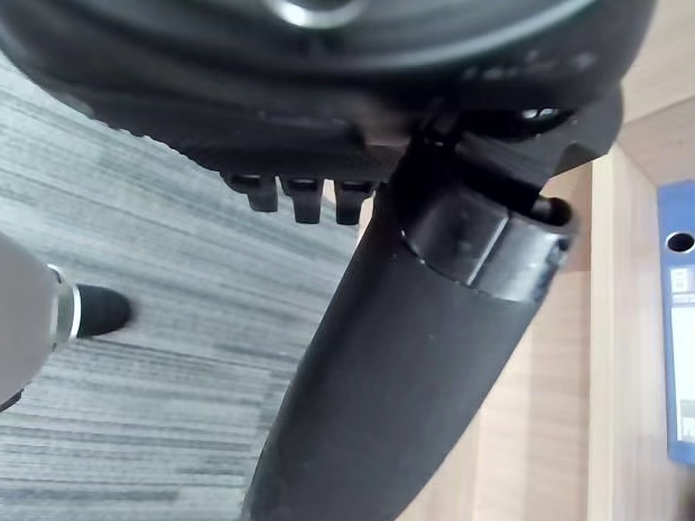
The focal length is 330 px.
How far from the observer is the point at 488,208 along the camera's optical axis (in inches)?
1.74

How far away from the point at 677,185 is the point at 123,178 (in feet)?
2.379

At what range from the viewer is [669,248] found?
1.182 feet

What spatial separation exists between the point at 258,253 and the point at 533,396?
1.958 feet

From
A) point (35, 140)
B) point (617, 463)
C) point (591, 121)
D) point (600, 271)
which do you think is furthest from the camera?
point (35, 140)

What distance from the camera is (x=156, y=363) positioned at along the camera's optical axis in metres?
0.497

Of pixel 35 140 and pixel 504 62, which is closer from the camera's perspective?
pixel 504 62

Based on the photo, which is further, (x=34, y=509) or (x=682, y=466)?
(x=34, y=509)

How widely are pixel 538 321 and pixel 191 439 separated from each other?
67.2cm

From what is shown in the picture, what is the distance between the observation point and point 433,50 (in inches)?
1.58

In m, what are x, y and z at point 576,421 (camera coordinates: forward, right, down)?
(0.565, 0.404, 0.285)

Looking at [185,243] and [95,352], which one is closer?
[95,352]

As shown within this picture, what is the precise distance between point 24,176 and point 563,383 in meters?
0.908

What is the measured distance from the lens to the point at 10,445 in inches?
15.95

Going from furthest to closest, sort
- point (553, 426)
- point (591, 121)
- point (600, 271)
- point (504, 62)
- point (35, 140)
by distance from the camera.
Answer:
point (553, 426) → point (35, 140) → point (600, 271) → point (591, 121) → point (504, 62)

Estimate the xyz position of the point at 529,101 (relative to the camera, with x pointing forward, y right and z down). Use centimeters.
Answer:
(4.8, 2.5, -2.2)

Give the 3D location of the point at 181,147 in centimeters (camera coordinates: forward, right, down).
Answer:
(7.3, -3.5, -2.3)

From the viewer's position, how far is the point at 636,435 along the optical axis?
10.51 inches

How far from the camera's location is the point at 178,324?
520 mm

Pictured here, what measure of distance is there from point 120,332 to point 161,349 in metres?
0.058

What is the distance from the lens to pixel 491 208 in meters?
0.044

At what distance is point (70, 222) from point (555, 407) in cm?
84.4

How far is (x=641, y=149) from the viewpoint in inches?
13.57
